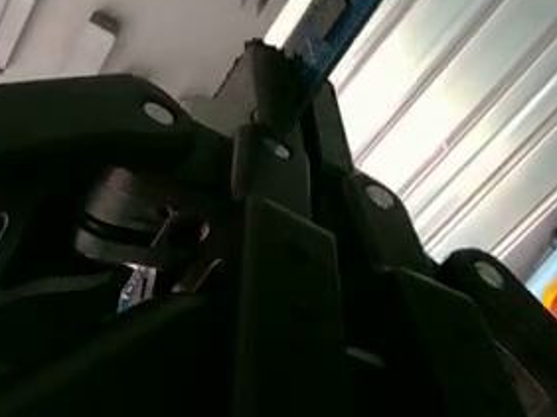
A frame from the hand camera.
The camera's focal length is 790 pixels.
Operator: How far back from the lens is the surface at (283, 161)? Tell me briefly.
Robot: 124 mm.
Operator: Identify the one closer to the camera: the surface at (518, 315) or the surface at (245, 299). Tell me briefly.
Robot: I'd say the surface at (245, 299).
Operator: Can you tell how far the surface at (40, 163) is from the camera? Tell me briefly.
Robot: Around 97 mm.
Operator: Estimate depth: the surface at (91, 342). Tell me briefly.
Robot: Roughly 78 mm.
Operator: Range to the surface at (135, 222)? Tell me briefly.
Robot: The surface at (135, 222) sits about 113 mm away.
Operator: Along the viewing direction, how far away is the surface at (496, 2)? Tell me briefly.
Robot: It's 430 mm away.
